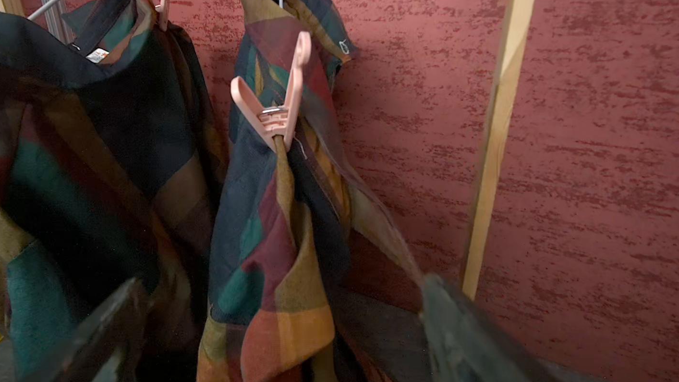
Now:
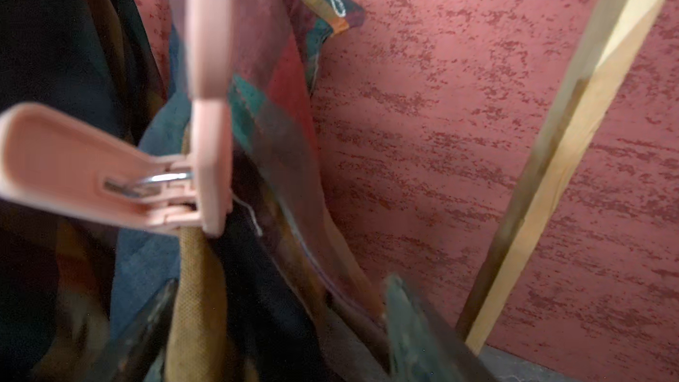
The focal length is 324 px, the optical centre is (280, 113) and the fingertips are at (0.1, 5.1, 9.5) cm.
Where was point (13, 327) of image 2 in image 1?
[140, 266]
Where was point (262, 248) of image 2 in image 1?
[307, 165]
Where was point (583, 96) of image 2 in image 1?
[498, 95]
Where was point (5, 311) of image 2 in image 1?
[135, 255]
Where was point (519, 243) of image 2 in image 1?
[479, 220]
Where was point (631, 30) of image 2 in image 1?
[516, 49]
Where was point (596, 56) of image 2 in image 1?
[500, 68]
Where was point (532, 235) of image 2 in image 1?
[486, 211]
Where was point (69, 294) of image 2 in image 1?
[164, 256]
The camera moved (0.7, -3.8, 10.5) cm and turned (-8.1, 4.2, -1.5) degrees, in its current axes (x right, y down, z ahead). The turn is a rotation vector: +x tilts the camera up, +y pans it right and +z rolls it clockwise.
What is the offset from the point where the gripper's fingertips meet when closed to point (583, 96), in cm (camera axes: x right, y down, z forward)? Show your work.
Same point in image 1: (498, 95)
Lens distortion: small
With the camera's turn undone = (498, 95) rotated by (8.1, -4.2, 1.5) degrees = (469, 56)
Shift in x = 469 - 583 = -114 px
Pixels from centre = 469 - 280 = 189 px
Depth = (focal length * move right - pixels from centre * move ahead) / shift = (324 * 0.7 - 189 * 10.5) / (-114) = (226.8 - 1984.5) / (-114) = -1757.7 / (-114) = 15.4 cm
Right of the camera = (x - centre x) * depth / focal length = (583 - 280) * 15.4 / 324 = 14.4 cm
Down from the camera = (y - centre y) * depth / focal length = (96 - 113) * 15.4 / 324 = -0.8 cm
From the fingertips = (right, down, depth) - fingertips = (14.4, -0.8, 15.4) - (0.1, 5.1, 9.5) = (14.3, -5.9, 5.9) cm
Would closing now pinch that exact spot? no
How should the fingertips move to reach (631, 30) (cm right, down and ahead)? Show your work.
Same point in image 1: (516, 49)
Lens distortion: small
With the camera's turn undone = (516, 49) rotated by (8.1, -4.2, 1.5) degrees = (491, 10)
Shift in x = 491 - 631 = -140 px
Pixels from centre = 491 - 280 = 211 px
Depth = (focal length * move right - pixels from centre * move ahead) / shift = (324 * 0.7 - 211 * 10.5) / (-140) = (226.8 - 2215.5) / (-140) = -1988.7 / (-140) = 14.2 cm
Right of the camera: about 15.5 cm
Down from the camera: about -3.4 cm
From the fingertips = (right, down, depth) - fingertips = (15.5, -3.4, 14.2) - (0.1, 5.1, 9.5) = (15.4, -8.5, 4.7) cm
Would closing now pinch that exact spot? no
